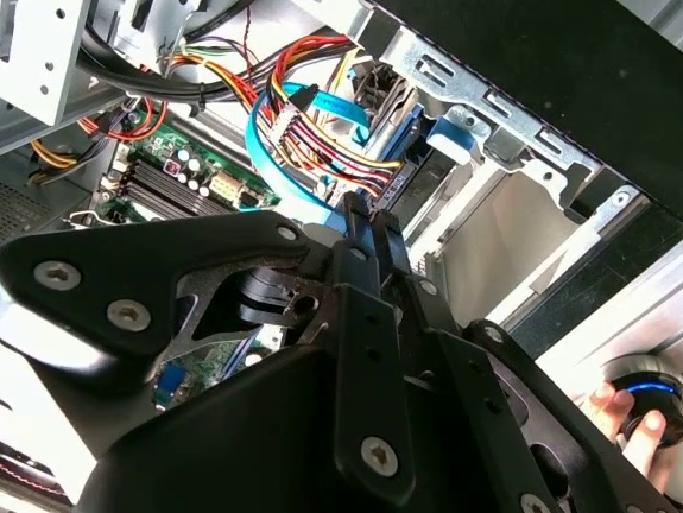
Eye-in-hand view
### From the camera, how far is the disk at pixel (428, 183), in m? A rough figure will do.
0.19 m.

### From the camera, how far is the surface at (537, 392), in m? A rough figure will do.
0.11 m.

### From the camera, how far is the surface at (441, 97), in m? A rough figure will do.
0.15 m.

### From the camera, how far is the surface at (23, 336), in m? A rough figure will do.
0.07 m.

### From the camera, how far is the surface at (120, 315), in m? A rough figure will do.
0.07 m.

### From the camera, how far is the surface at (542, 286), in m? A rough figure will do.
0.18 m.

